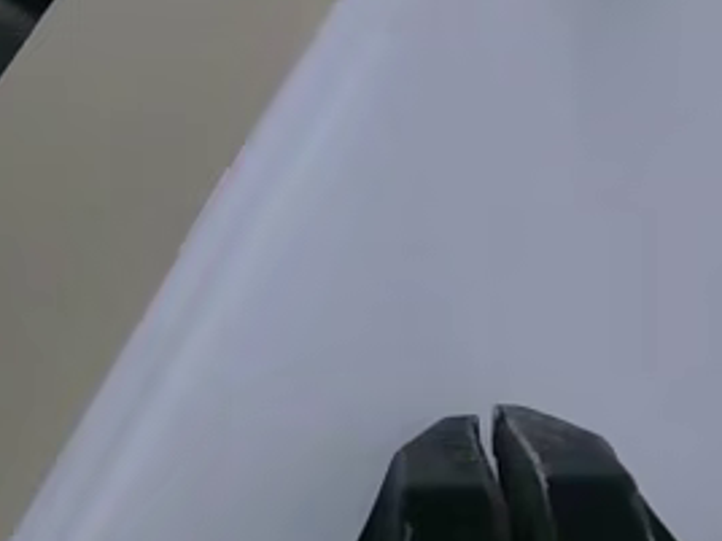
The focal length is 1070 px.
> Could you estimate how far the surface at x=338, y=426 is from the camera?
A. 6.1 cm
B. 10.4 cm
B. 10.4 cm
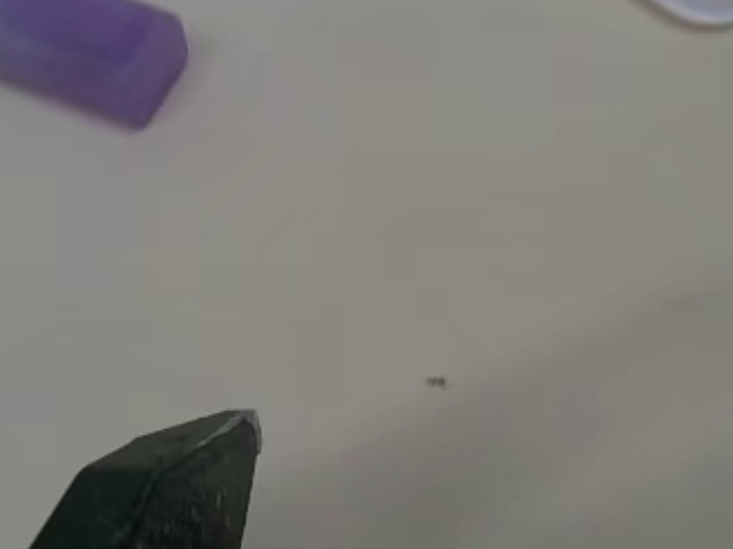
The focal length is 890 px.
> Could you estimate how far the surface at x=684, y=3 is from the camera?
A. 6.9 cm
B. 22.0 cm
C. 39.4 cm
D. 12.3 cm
B. 22.0 cm
